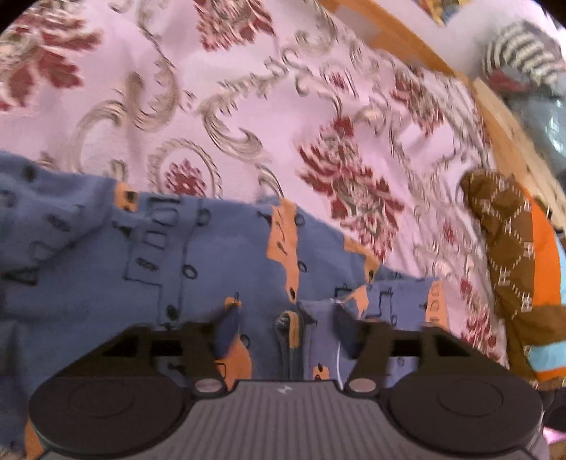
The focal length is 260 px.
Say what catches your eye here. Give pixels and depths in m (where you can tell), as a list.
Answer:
- brown patterned cushion (512, 247)
- floral bedspread (247, 88): 0.251 m
- blue pants (212, 268): 0.163 m

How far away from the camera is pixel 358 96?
33.2 cm

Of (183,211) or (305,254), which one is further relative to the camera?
(305,254)

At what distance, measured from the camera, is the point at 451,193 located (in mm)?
437

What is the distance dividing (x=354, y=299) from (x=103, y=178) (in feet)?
0.640

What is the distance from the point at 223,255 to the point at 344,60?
364mm

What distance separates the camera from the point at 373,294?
215 mm

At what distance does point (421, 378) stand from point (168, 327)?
0.128 meters

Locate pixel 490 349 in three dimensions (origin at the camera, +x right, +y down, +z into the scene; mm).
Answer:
(340, 172, 312)

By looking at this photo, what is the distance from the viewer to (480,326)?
0.314 metres

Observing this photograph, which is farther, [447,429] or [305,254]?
[305,254]

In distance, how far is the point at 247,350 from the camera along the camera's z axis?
15.6cm

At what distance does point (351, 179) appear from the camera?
305 mm

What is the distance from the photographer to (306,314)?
0.167 m

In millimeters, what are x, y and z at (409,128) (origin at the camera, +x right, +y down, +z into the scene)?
(212, -201, 382)

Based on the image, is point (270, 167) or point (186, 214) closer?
point (186, 214)

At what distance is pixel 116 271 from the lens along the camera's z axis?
124 millimetres

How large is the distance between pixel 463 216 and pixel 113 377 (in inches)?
21.79
